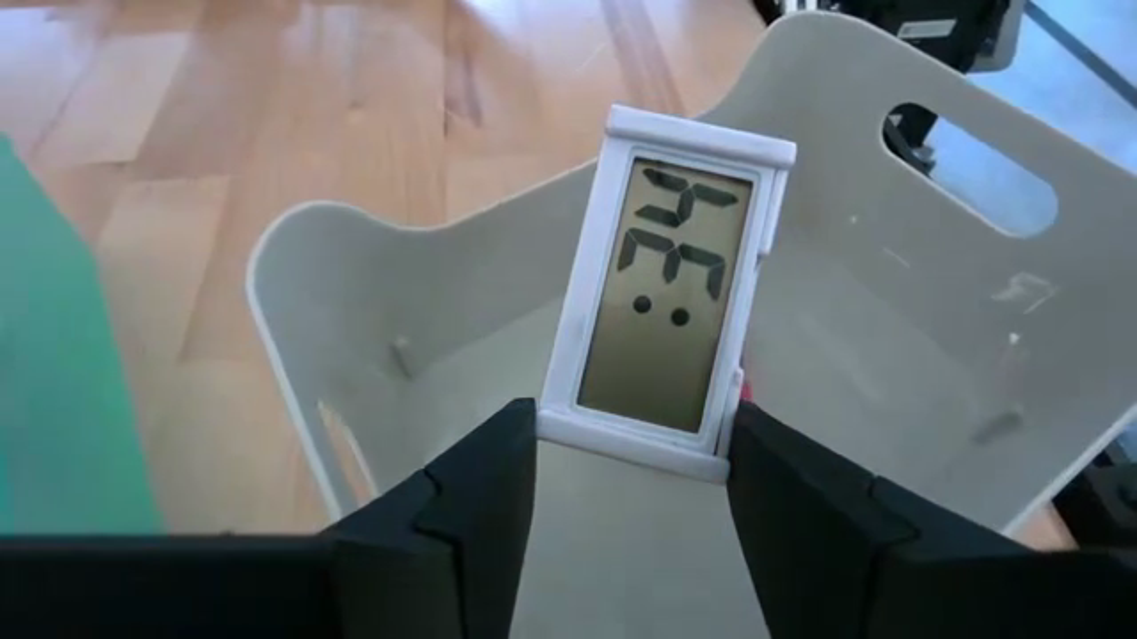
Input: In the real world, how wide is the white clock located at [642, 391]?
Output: roughly 1.3in
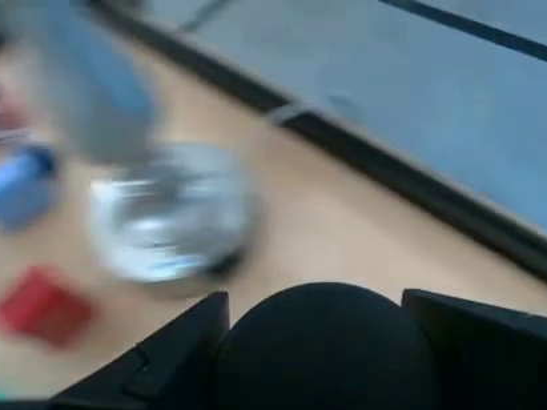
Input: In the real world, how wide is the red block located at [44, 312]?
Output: roughly 2.2in
